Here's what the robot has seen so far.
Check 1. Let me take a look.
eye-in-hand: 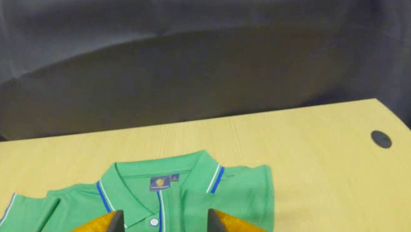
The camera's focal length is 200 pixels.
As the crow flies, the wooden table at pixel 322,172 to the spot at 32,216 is 17.0 in.
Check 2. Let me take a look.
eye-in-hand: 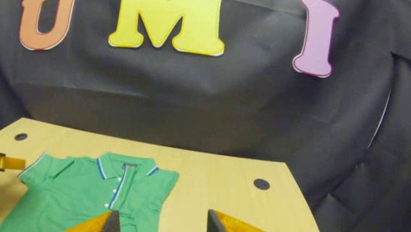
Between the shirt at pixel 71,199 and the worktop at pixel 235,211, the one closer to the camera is the shirt.
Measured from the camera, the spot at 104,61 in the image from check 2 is 21.4 in away.
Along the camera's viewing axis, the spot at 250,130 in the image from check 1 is 13.6 in out.
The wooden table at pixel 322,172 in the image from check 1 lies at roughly 9.5 in from the camera.
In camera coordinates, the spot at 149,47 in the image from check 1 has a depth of 11.1 in.
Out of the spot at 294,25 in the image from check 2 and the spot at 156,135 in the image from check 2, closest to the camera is the spot at 294,25 in the image from check 2.
